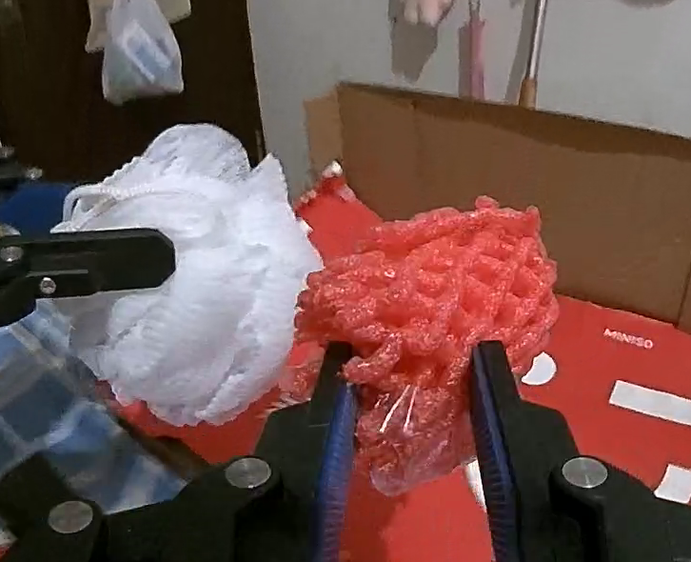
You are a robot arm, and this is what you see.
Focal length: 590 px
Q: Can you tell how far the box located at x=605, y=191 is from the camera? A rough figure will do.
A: 14 in
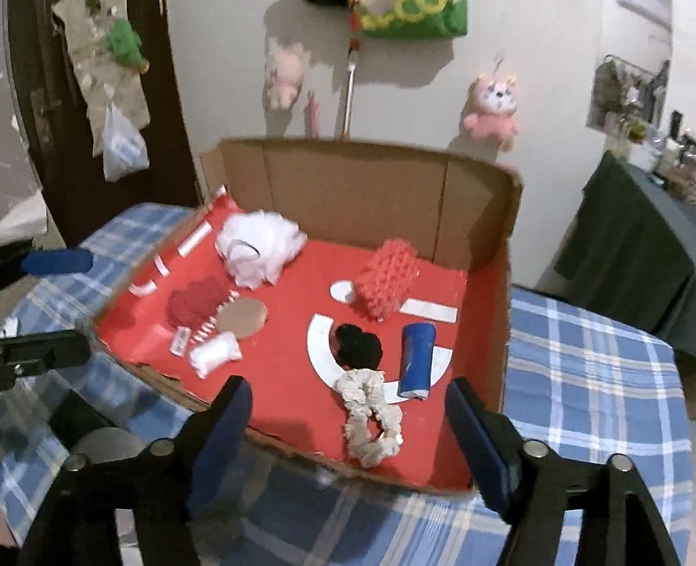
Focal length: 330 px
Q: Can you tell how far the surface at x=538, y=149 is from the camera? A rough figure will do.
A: 36 in
